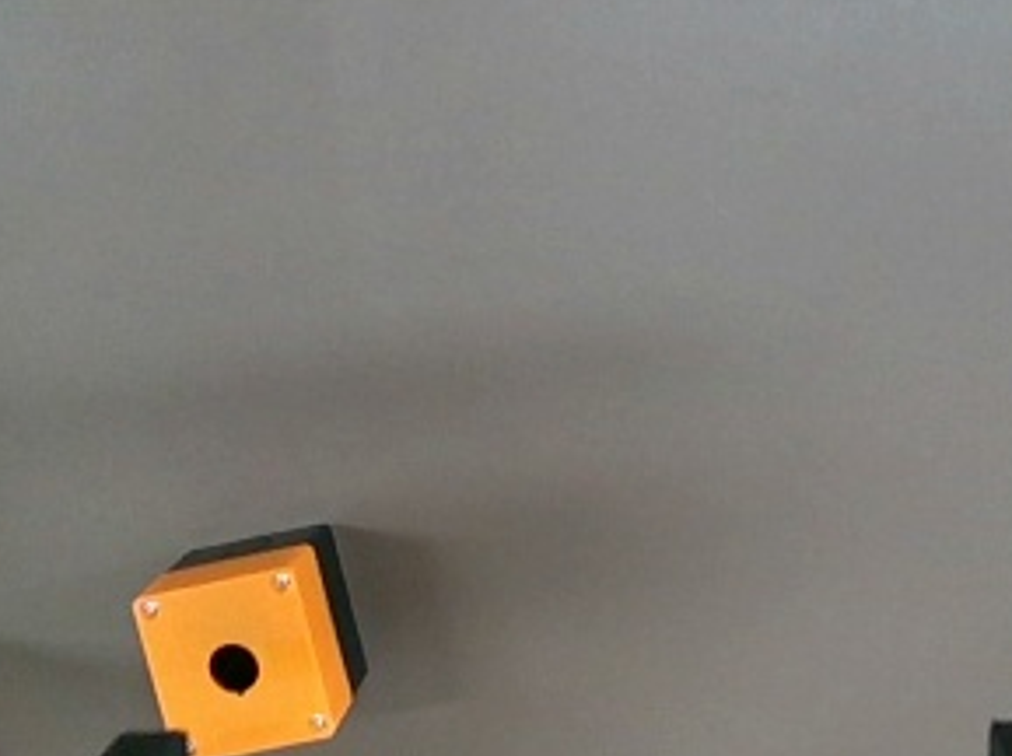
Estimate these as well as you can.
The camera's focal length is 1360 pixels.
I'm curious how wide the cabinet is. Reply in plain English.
About 8.5 centimeters.

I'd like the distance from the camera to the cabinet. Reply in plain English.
Approximately 57.2 centimeters.

